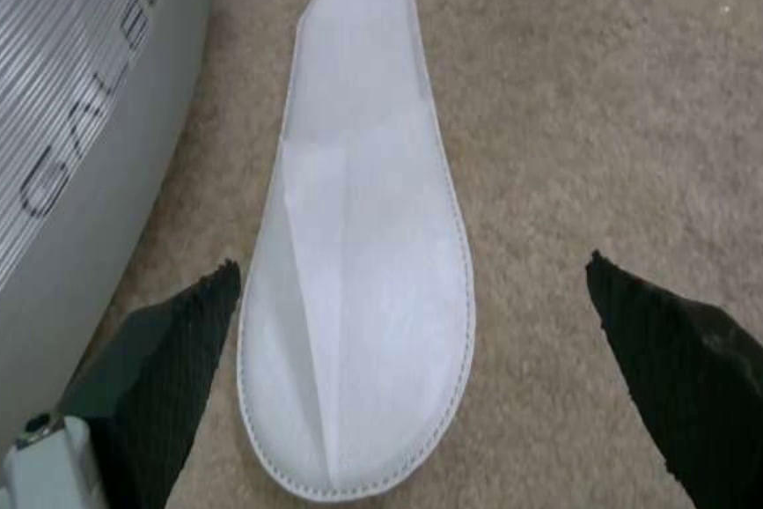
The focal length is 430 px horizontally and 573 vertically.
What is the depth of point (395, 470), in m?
0.156
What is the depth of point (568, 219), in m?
0.197
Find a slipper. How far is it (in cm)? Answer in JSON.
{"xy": [355, 337], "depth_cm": 17.7}
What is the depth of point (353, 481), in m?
0.156
